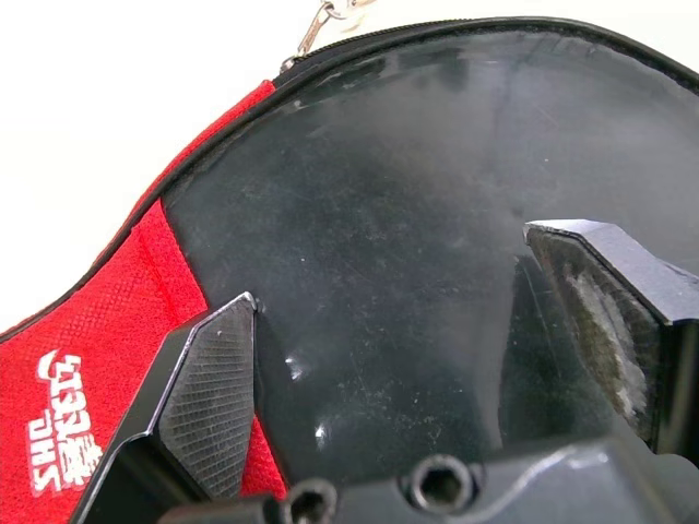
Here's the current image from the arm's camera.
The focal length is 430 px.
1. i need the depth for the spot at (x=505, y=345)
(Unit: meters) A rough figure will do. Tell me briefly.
Somewhere near 0.10 meters.
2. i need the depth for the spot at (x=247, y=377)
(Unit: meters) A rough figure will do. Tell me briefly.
Somewhere near 0.09 meters.
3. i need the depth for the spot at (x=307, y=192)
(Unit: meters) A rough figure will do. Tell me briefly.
Somewhere near 0.12 meters.
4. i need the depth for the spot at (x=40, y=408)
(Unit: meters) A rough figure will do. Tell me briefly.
Somewhere near 0.10 meters.
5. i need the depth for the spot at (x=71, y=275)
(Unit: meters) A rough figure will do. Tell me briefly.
Somewhere near 0.12 meters.
